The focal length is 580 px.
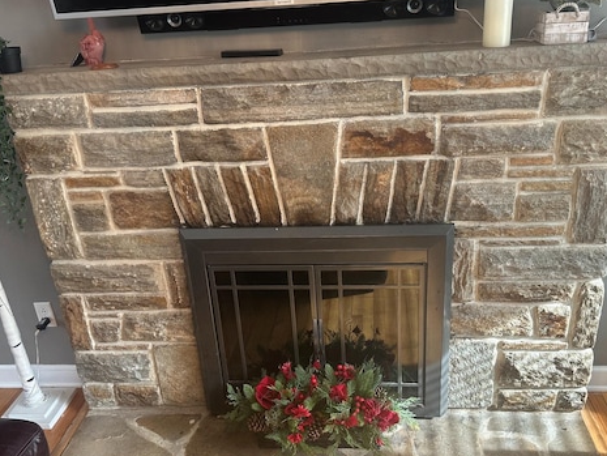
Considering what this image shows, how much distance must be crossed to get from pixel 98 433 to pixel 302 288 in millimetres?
973

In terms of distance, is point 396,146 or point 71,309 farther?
point 71,309

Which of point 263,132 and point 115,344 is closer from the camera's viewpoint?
point 263,132

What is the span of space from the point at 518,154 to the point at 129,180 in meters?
1.23

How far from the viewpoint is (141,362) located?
2.19m

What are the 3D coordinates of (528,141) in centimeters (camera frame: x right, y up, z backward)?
(68, 26, -176)

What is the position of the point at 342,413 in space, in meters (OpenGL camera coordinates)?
(0.13, -0.61, -1.90)

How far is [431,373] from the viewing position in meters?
2.06

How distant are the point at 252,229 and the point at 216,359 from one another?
21.1 inches

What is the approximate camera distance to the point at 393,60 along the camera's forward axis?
1678mm

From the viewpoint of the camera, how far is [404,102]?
1.75 meters

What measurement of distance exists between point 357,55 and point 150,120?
0.66 m

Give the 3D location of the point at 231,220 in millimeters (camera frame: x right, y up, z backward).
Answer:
(-239, 26, -1958)

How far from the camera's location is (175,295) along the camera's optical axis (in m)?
2.08

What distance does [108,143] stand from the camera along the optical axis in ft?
6.15

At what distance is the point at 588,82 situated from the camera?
1682 millimetres

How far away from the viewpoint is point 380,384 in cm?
210

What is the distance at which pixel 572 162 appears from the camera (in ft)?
5.84

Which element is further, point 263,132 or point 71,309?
point 71,309

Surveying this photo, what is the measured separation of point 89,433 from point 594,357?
1.94m

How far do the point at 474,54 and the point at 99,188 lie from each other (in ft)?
4.09
